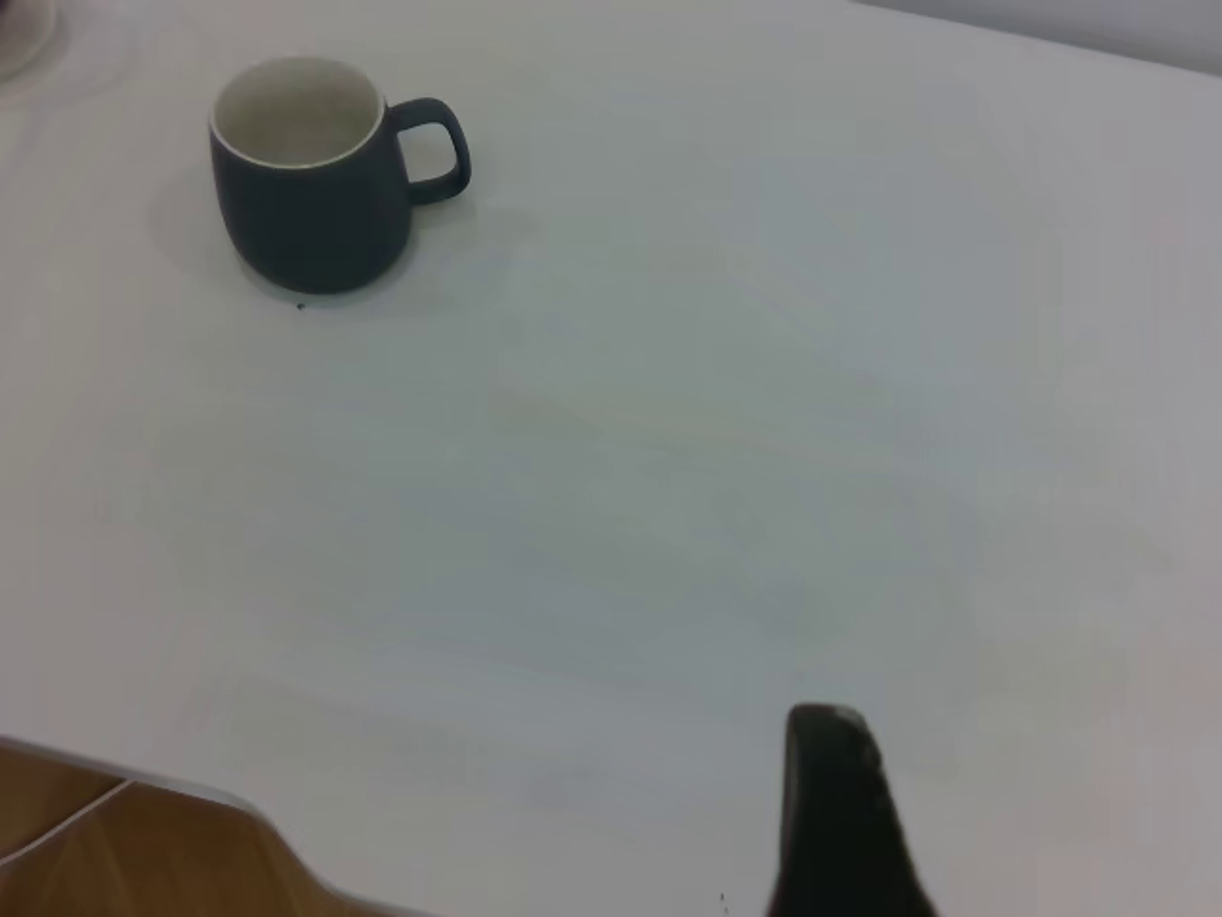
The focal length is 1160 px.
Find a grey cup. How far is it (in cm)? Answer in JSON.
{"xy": [316, 182], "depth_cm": 53.0}
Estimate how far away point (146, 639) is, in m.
0.496
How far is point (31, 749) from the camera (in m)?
0.473
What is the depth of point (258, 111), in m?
0.561
